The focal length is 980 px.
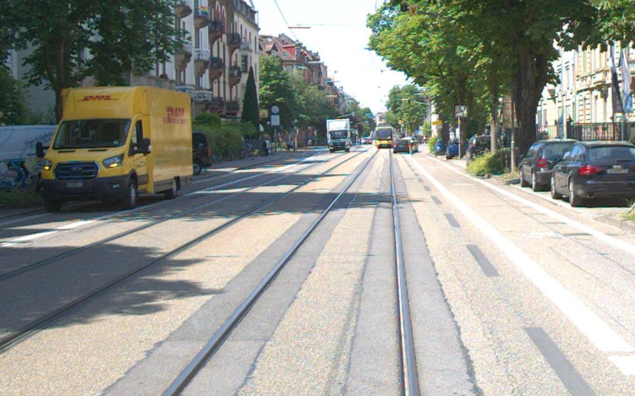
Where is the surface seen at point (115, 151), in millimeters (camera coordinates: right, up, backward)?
(-4535, 1014, -22722)

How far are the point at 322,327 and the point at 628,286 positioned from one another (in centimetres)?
356

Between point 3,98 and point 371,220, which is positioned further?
point 3,98

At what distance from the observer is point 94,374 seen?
6.67 metres

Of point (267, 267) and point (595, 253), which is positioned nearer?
point (267, 267)

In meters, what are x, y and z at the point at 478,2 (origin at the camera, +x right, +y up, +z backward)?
(6.01, 6.98, -36.16)

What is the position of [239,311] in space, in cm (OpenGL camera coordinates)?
(-69, -97, -903)

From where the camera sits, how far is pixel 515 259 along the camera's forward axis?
473 inches

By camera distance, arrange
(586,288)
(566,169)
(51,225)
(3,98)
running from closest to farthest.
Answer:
(586,288), (51,225), (566,169), (3,98)

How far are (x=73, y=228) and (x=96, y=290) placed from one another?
7960 millimetres

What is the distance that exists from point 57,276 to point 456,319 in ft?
17.4

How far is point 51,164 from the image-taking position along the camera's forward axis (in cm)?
2279

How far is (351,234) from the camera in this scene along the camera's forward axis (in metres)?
15.4

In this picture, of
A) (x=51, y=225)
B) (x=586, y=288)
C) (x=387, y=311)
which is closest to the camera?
(x=387, y=311)

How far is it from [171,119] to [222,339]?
19.4 meters

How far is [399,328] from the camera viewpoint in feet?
26.4

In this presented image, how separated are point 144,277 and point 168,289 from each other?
0.95 meters

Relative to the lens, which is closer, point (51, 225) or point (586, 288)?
point (586, 288)

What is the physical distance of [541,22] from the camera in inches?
1150

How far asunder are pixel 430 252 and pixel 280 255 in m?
1.96

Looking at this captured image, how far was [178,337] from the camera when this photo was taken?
25.7 feet

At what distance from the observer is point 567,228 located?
53.4ft

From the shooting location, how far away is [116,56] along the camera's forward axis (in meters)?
37.7
